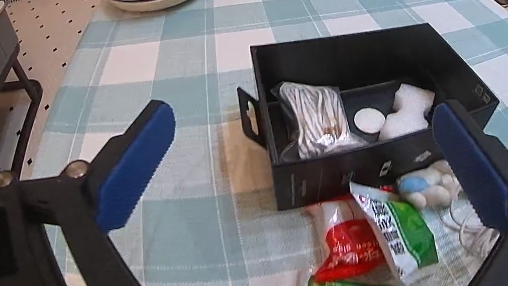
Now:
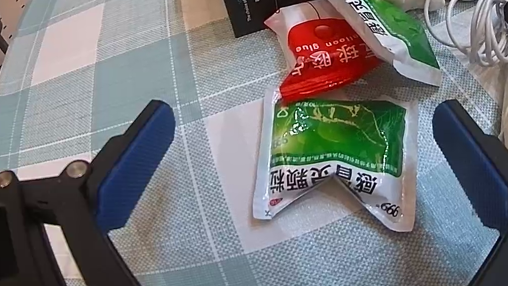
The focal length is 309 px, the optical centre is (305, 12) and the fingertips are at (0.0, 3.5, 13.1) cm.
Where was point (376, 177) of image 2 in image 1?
out of view
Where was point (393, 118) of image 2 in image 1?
out of view
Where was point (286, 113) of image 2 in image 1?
out of view
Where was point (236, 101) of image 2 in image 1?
[276, 269]
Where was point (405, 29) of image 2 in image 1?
[420, 241]
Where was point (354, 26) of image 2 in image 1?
[381, 245]
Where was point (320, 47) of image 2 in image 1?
[351, 249]
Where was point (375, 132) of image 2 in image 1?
out of view
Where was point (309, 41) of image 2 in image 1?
[343, 242]
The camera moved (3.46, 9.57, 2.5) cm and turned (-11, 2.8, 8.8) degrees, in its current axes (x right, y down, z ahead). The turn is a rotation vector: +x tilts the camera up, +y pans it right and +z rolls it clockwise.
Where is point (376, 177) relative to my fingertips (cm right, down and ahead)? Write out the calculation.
Match in image 1: out of view, so can't triangulate
Depth ≈ 11.3 cm
Right of the camera ≈ 2.9 cm
Down from the camera ≈ 6.8 cm
Offset = (right, down, depth) − fingertips = (2.9, 6.8, 11.3) − (0.0, 3.5, 13.1) = (2.9, 3.3, -1.8) cm
Between the fingers? no
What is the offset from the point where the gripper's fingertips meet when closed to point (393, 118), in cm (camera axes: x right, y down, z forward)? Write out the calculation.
Match in image 1: out of view, so can't triangulate
Depth ≈ 13.9 cm
Right of the camera ≈ 4.3 cm
Down from the camera ≈ 5.1 cm
Offset = (right, down, depth) − fingertips = (4.3, 5.1, 13.9) − (0.0, 3.5, 13.1) = (4.3, 1.6, 0.8) cm
Between the fingers? maybe
